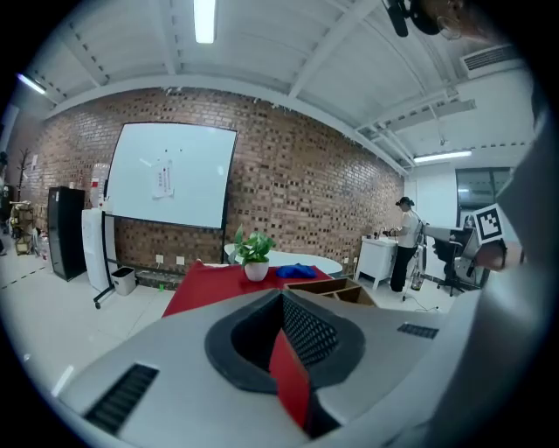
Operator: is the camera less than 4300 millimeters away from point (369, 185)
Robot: yes
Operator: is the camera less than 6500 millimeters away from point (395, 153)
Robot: yes
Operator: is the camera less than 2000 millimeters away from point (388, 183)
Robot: no
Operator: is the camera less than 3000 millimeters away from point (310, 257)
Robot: yes
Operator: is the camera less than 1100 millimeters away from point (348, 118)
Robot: no
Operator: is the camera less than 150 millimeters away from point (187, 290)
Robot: no
